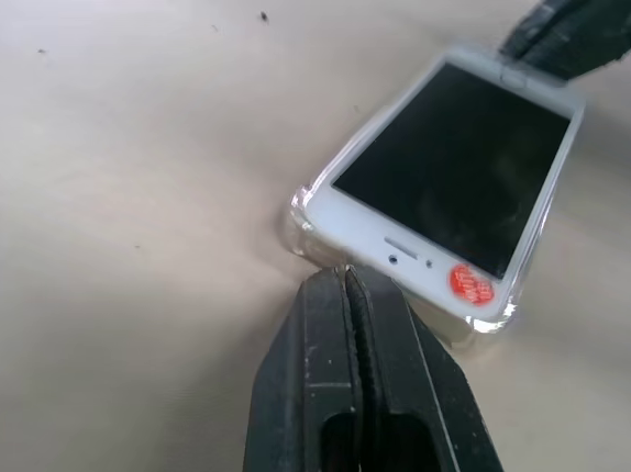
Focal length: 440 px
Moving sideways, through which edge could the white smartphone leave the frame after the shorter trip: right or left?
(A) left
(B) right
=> B
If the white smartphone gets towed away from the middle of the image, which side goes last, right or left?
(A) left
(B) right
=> A
